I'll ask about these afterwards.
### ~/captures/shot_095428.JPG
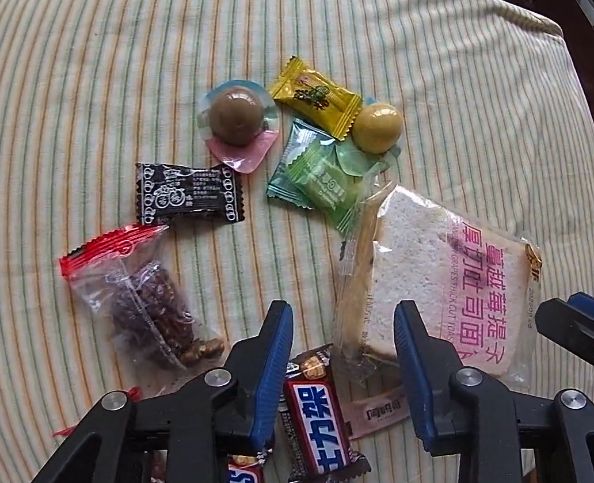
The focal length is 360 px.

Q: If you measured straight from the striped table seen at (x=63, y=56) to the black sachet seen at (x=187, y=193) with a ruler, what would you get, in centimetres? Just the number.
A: 11.6
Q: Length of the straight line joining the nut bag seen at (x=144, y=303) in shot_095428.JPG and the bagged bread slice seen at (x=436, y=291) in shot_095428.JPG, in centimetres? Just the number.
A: 12.5
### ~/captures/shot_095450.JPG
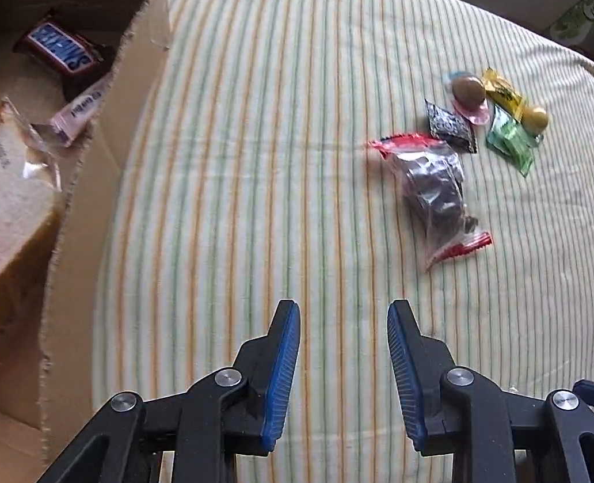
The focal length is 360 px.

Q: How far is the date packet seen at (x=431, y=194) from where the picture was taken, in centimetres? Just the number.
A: 18.6
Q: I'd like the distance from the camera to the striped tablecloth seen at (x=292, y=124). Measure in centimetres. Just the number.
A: 20.0
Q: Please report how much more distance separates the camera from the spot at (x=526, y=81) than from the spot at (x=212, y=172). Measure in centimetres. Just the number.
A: 8.0
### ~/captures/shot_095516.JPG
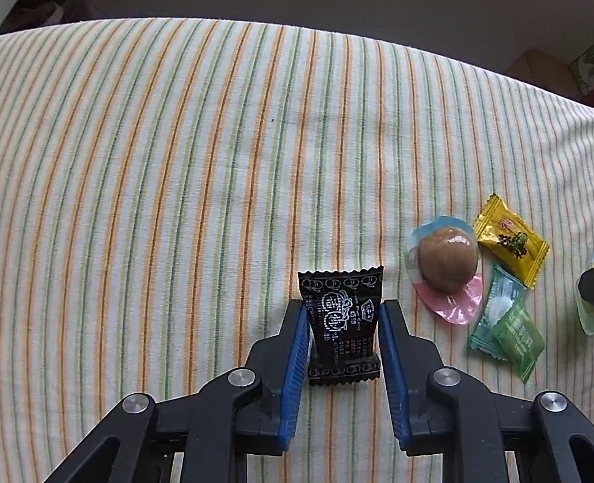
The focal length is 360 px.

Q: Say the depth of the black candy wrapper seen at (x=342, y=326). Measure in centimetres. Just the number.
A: 12.1
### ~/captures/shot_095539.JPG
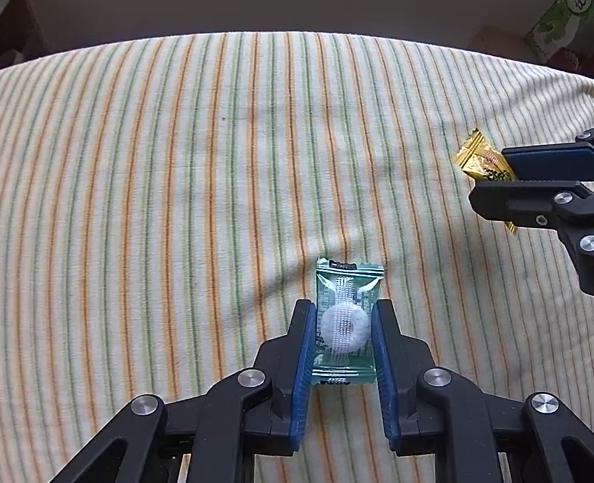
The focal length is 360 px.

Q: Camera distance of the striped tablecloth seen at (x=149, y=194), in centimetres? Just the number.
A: 15.4
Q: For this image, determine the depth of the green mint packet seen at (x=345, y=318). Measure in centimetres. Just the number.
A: 12.3
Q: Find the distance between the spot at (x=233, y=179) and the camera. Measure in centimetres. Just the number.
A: 16.3
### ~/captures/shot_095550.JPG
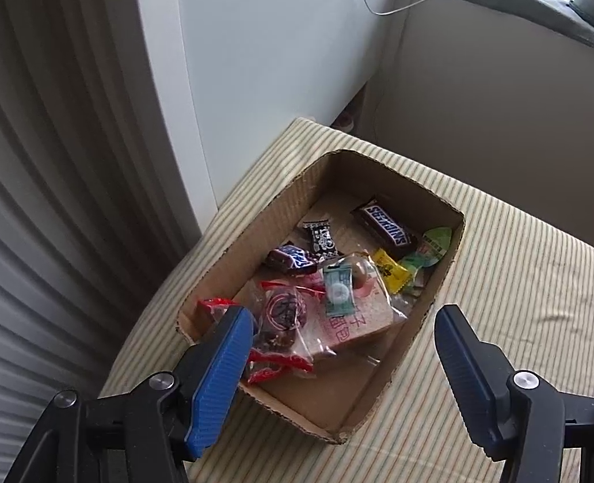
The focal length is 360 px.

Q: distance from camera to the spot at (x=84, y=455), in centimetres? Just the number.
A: 6.3
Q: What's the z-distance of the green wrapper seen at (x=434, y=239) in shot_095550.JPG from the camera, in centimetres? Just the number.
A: 35.9
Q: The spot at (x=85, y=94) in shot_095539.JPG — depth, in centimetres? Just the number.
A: 16.1
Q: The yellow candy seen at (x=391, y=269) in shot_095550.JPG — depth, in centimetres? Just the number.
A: 34.8
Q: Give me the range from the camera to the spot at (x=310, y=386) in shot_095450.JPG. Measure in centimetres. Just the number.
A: 17.3
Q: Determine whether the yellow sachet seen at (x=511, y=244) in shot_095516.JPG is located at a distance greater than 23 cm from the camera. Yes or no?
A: No.
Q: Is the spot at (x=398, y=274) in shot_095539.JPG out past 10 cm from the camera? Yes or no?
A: Yes.
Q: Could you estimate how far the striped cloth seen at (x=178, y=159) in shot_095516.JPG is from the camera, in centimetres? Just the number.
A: 14.5
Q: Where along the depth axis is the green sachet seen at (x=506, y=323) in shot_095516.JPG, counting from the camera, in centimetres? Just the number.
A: 14.3
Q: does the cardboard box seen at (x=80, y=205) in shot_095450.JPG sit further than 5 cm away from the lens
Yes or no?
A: Yes.
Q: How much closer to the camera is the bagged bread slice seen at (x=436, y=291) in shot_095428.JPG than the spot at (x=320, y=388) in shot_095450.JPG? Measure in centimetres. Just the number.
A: 2.3
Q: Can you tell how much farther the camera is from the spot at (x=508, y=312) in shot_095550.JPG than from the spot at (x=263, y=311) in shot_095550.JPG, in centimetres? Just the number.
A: 6.7
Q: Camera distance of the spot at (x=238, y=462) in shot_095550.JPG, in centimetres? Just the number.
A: 27.2
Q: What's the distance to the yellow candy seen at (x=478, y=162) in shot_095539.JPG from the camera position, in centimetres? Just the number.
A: 14.4
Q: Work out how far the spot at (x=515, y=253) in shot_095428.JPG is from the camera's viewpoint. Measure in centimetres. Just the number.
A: 16.7
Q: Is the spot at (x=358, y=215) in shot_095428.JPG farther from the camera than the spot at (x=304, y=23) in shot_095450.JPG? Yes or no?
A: No.
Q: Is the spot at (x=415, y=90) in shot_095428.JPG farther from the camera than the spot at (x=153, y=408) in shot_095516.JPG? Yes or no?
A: Yes.
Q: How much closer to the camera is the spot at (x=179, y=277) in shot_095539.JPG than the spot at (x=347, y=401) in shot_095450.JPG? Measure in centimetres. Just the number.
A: 2.9
